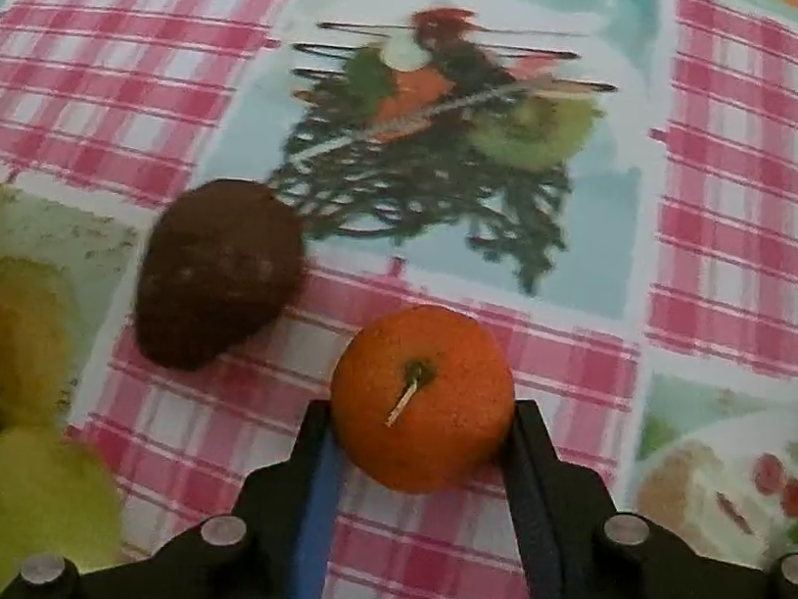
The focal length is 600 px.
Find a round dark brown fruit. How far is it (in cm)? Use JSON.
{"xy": [225, 251], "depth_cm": 11.5}
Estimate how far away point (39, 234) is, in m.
0.145
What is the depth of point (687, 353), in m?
0.132
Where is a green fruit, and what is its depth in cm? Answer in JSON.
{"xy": [29, 490], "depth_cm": 9.0}
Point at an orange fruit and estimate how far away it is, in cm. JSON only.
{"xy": [438, 358], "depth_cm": 10.4}
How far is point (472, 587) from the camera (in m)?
0.114
